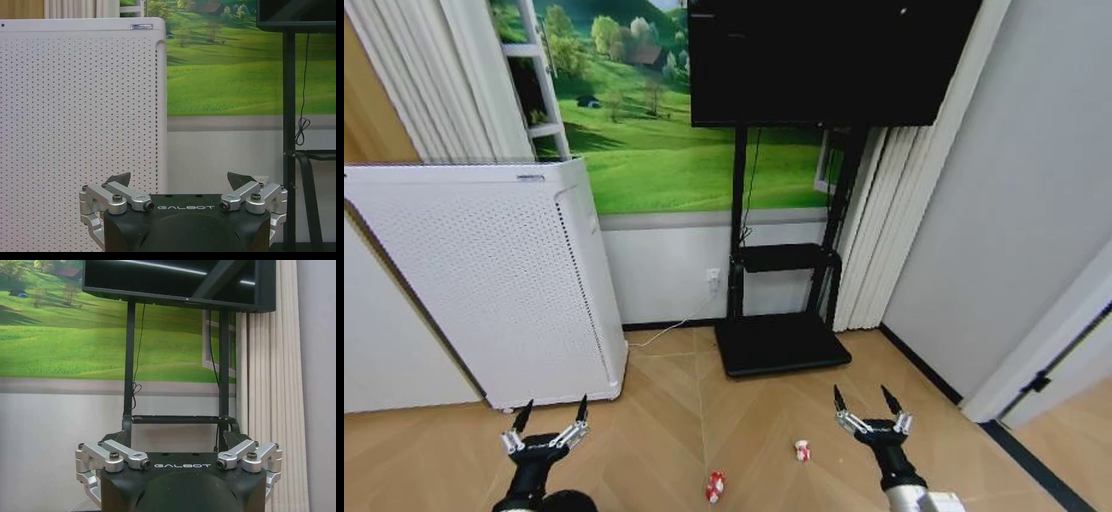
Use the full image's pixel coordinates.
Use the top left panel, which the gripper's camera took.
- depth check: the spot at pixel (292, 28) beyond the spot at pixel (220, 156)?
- No
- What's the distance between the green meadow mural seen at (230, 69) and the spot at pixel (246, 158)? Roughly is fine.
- ~50 cm
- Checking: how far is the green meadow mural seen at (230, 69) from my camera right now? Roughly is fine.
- ~114 cm
